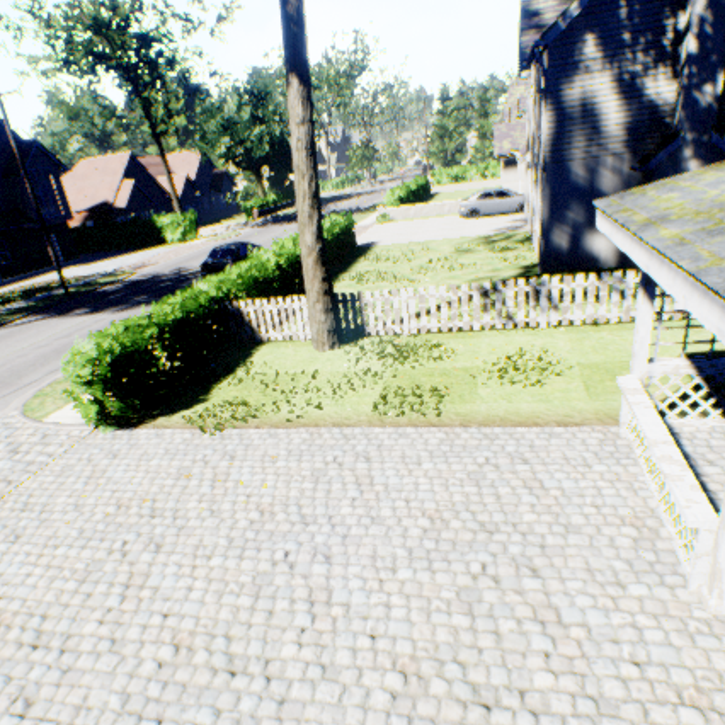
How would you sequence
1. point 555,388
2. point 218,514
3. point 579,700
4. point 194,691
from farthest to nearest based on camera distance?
point 555,388
point 218,514
point 194,691
point 579,700

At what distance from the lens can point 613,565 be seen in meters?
6.08

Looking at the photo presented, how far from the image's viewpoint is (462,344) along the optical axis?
45.6ft

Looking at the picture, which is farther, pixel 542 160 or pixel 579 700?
pixel 542 160

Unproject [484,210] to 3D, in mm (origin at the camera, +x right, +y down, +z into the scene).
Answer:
(7542, -9299, 35735)

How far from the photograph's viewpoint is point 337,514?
24.9 feet

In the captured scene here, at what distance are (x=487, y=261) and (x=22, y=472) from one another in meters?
18.7

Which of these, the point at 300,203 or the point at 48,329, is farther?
the point at 48,329

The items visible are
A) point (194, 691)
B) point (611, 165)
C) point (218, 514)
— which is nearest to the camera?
point (194, 691)

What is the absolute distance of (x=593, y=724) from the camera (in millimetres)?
4350

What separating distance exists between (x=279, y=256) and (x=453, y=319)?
806 cm

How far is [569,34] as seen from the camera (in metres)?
17.6

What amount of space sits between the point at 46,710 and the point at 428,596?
4094 mm

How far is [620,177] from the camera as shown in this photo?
18.6 meters

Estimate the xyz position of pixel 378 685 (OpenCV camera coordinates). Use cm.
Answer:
(15, 309, 489)

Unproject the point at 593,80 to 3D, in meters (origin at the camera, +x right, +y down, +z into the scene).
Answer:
(6.95, -8.39, 17.89)

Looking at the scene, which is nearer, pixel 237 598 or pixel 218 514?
pixel 237 598

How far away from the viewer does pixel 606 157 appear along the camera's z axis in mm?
18474

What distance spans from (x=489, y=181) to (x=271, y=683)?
68.3 meters

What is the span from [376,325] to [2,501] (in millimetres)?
10412

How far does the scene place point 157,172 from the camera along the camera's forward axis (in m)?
63.9

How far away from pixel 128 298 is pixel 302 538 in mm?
21936

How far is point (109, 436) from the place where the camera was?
1110cm
